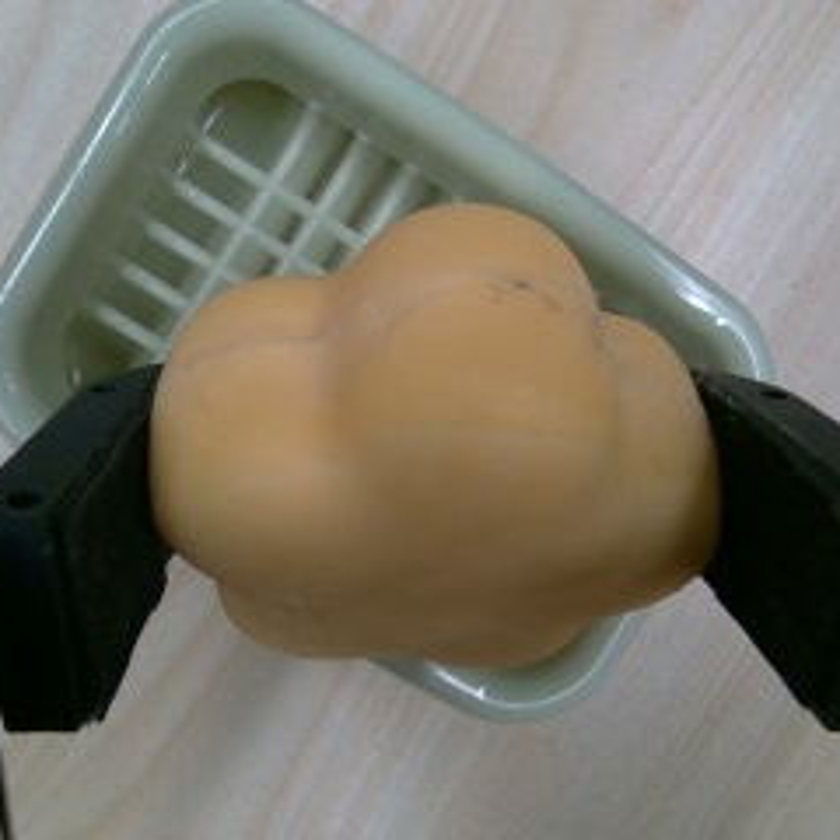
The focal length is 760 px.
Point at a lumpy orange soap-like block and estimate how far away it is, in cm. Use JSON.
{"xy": [435, 453], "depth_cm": 7.0}
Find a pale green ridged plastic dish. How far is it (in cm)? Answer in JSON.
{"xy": [271, 141], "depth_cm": 13.4}
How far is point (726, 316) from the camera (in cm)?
12.5
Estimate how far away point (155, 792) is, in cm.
16.1
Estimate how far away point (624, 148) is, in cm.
15.4
